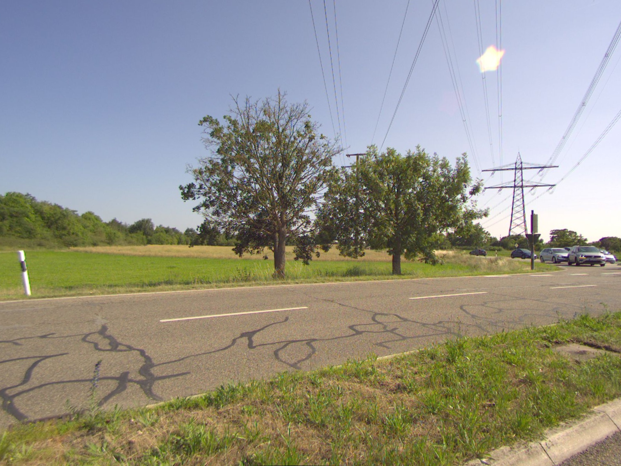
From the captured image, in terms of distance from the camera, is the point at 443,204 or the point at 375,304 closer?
the point at 375,304

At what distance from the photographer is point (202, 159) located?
15.3m

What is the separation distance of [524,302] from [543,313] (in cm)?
144

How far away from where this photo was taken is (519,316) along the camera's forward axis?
7.31 metres

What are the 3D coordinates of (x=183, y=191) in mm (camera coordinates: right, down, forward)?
(-5102, -1613, 15148)

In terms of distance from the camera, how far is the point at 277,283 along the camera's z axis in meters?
11.1

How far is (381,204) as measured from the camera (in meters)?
17.8

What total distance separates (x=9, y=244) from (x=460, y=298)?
64083mm

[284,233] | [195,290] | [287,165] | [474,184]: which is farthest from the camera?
[474,184]

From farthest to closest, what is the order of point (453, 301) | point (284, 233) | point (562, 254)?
1. point (562, 254)
2. point (284, 233)
3. point (453, 301)

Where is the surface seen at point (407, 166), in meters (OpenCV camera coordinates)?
(4.71, -3.09, 18.81)

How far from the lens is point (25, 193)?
69.5 meters

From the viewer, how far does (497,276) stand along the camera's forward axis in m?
15.2

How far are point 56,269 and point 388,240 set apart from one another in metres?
19.6

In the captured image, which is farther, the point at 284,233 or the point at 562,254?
the point at 562,254

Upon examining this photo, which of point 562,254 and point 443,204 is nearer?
point 443,204

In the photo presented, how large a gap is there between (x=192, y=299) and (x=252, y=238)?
838 cm

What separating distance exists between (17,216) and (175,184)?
65644mm

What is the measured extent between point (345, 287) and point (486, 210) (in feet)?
36.4

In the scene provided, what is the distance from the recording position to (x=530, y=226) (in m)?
24.4

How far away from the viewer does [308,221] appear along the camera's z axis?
1585 centimetres

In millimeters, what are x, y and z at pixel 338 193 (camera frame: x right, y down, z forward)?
(1316, -1811, 18131)

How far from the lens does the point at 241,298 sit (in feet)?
27.9
